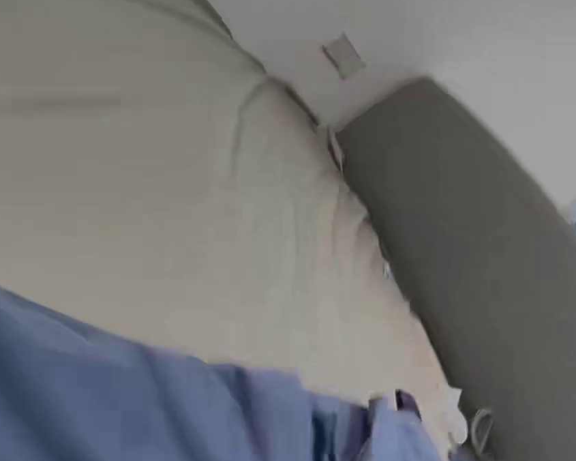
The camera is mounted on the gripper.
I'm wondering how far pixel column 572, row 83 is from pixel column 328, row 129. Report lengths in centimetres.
94.9 cm

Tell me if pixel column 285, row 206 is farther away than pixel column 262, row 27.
Nope

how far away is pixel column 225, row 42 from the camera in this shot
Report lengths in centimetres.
101.2 cm

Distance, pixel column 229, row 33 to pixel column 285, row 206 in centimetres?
92.9 cm

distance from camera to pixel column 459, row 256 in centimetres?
97.9 cm

